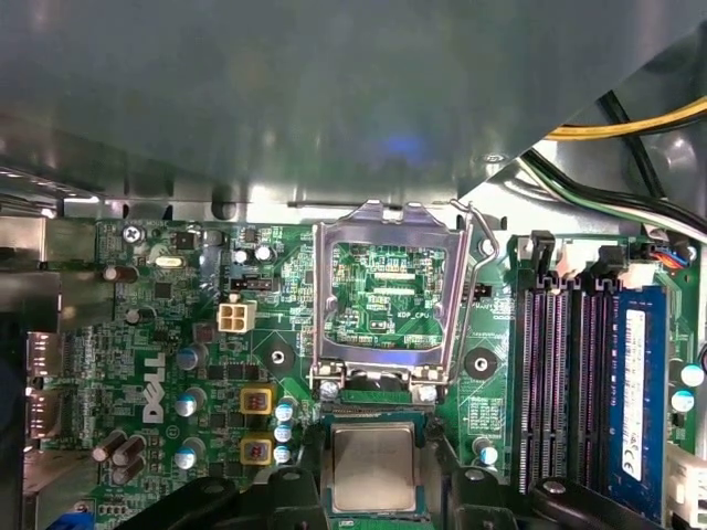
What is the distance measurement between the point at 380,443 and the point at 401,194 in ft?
0.285

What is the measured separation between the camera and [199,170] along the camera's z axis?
0.389 ft

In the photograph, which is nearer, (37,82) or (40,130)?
(37,82)

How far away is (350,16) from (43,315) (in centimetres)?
13.6

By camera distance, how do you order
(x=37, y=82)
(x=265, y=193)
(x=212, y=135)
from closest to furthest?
(x=37, y=82) < (x=212, y=135) < (x=265, y=193)

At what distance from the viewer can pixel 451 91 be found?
62 mm

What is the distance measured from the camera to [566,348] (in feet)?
0.515

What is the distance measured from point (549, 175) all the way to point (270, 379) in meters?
0.124

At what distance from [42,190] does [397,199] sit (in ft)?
0.409

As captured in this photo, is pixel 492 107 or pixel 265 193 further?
pixel 265 193

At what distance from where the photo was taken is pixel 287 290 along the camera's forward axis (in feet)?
0.534

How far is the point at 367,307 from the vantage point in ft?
0.532

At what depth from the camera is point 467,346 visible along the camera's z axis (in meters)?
0.162

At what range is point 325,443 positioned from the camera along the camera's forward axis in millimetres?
153

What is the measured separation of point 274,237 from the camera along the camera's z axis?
0.537 ft

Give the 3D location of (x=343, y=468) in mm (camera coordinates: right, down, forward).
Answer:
(-3, 70, 154)

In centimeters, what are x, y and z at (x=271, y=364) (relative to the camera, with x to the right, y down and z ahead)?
(-3.0, 3.5, 16.2)

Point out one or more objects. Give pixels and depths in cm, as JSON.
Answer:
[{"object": "green motherboard", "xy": [178, 332], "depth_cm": 16.3}, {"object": "printed white sticker", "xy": [635, 370], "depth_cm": 14.0}, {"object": "blue memory module", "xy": [654, 453], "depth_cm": 13.1}]
